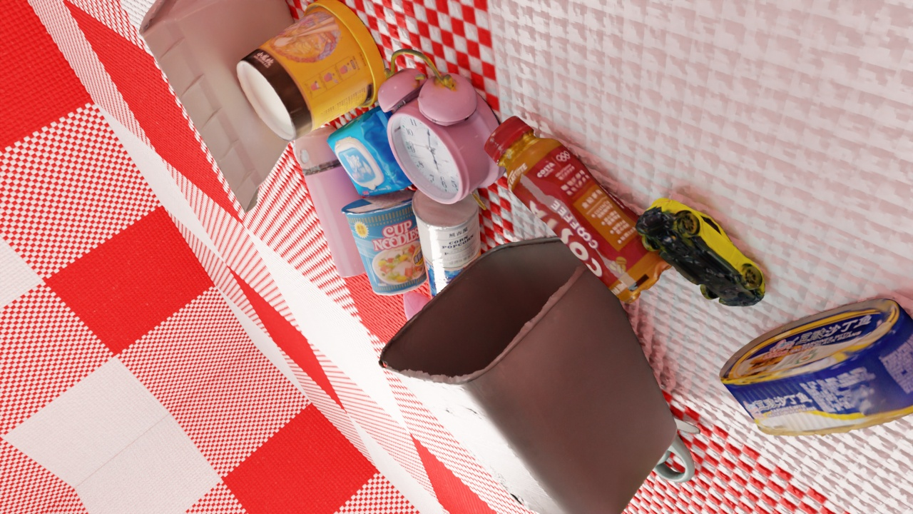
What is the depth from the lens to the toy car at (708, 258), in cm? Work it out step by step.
Edges: (648, 207), (760, 300)
Real span across the view ≈ 10.6 cm
Span in the image = √((760 − 648)² + (300 − 207)²) = 146 px
Focal length ≈ 650 px
Distance from the camera = focal length × real span ÷ span in the image = 650 × 10.6 ÷ 146 = 47.2 cm
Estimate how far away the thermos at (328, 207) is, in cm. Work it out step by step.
Edges: (311, 131), (363, 273)
Real span across the view ≈ 20.5 cm
Span in the image = √((363 − 311)² + (273 − 131)²) = 151 px
Distance from the camera = focal length × real span ÷ span in the image = 650 × 20.5 ÷ 151 = 88.2 cm
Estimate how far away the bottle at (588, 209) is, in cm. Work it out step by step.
Edges: (497, 126), (655, 284)
Real span across the view ≈ 18.1 cm
Span in the image = √((655 − 497)² + (284 − 126)²) = 223 px
Distance from the camera = focal length × real span ÷ span in the image = 650 × 18.1 ÷ 223 = 52.8 cm
